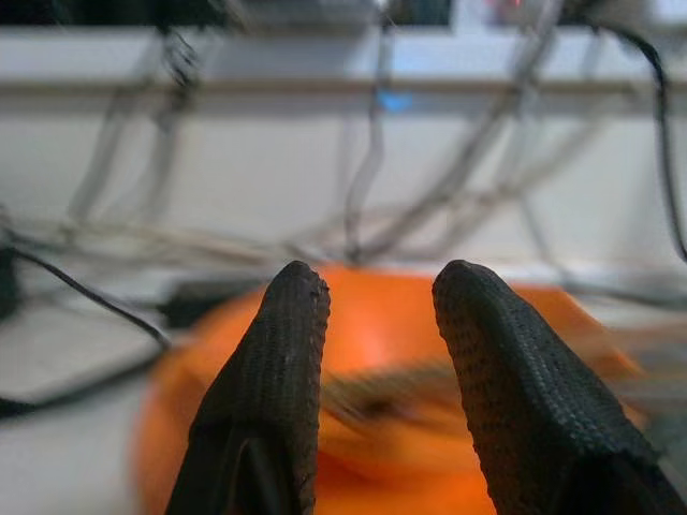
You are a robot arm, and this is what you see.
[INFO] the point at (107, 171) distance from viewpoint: 39.2 centimeters
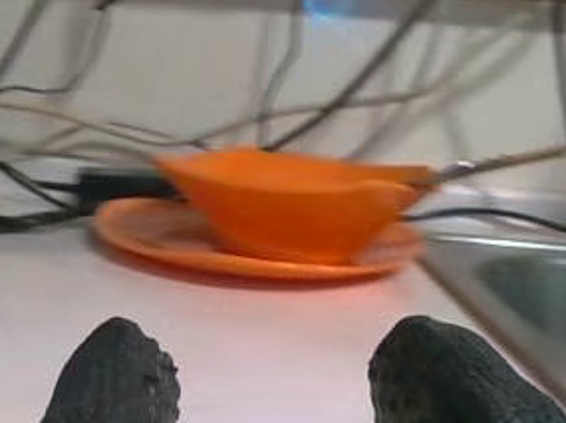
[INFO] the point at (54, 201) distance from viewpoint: 65.7 centimeters
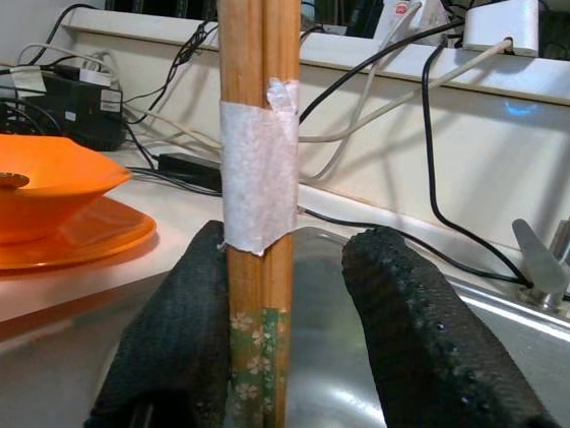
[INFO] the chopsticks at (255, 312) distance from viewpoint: 7.6 centimeters
